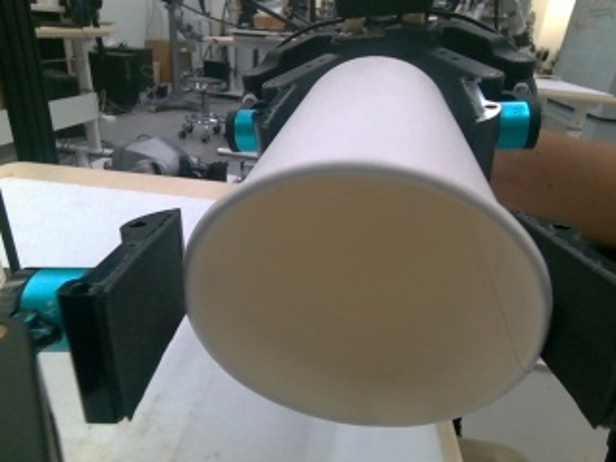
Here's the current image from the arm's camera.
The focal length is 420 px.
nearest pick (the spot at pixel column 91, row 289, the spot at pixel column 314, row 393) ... the spot at pixel column 91, row 289
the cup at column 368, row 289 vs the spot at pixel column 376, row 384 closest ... the cup at column 368, row 289
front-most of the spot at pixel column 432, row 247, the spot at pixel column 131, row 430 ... the spot at pixel column 432, row 247
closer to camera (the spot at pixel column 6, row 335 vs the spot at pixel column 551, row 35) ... the spot at pixel column 6, row 335
